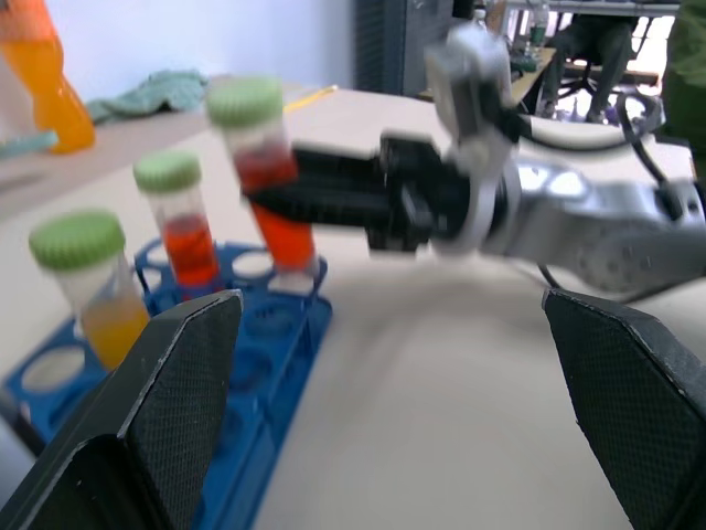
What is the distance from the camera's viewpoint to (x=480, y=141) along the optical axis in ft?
0.718

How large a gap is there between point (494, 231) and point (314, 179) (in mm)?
110

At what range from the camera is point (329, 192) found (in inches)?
8.44

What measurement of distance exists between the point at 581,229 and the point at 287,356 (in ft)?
0.584

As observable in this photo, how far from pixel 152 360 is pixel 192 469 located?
2.1 cm

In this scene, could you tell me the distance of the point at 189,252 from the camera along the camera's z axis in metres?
0.251

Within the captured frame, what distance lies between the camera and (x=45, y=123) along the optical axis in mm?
543

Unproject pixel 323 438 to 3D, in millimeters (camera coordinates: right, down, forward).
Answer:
(-16, 91, 229)

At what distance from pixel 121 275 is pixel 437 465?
174 millimetres

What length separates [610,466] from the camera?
7.6 cm

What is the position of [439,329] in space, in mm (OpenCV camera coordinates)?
(57, 42, 291)

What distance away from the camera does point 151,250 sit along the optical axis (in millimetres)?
296

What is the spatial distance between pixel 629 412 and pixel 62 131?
0.667 metres

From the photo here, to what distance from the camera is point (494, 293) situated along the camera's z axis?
322mm

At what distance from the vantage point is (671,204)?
24.1 centimetres

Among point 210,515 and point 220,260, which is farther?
point 220,260

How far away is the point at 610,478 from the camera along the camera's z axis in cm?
7.7

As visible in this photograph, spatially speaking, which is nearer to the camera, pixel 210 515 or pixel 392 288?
pixel 210 515

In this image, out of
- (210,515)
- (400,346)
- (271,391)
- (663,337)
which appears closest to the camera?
(663,337)

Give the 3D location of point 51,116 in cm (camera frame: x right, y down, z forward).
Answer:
(-38.0, -18.9, 54.1)

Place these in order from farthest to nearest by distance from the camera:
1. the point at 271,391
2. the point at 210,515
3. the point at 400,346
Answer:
the point at 400,346 → the point at 271,391 → the point at 210,515

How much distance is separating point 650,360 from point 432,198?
0.172 meters

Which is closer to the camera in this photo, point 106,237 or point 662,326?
point 662,326
